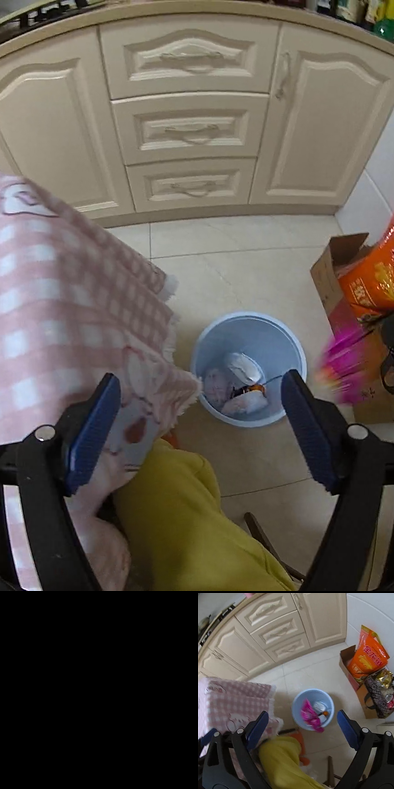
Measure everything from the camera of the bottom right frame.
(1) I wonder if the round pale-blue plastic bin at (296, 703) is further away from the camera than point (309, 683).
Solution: no
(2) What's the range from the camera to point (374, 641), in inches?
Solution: 14.5
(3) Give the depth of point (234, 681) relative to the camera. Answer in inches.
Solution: 12.1
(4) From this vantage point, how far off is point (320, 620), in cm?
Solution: 57.8
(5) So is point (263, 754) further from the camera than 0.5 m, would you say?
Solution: no
